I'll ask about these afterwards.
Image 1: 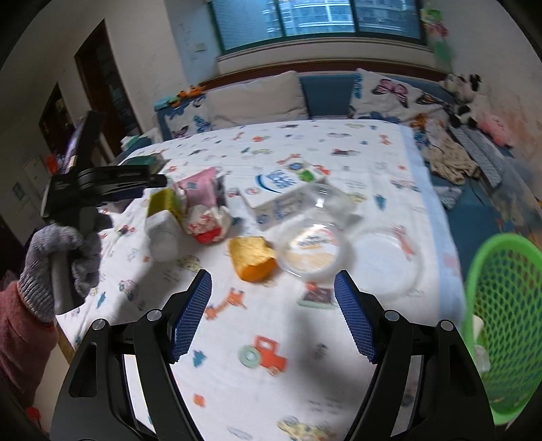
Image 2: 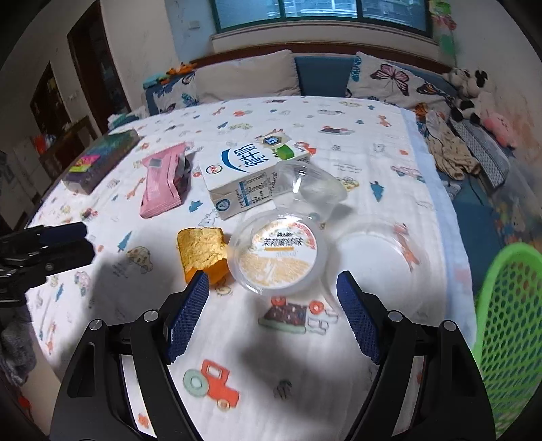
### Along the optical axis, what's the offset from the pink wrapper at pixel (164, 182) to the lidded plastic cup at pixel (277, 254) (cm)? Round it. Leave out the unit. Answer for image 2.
-9

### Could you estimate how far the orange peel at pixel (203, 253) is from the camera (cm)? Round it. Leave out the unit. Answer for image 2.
16

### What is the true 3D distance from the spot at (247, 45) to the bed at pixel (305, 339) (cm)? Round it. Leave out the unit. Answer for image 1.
229

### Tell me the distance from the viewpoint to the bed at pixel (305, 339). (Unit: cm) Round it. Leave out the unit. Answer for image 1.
17

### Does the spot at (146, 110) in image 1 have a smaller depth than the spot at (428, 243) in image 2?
no

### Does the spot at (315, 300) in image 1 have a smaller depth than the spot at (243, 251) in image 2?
no

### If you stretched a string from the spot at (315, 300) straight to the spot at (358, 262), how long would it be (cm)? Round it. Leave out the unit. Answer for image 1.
6

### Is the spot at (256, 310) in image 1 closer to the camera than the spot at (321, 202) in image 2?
no

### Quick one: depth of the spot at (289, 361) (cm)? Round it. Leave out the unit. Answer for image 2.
12

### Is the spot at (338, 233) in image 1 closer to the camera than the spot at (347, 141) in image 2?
yes

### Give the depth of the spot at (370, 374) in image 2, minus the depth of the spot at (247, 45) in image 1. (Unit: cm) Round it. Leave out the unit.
-143

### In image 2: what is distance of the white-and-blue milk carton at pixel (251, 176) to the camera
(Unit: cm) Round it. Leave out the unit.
19

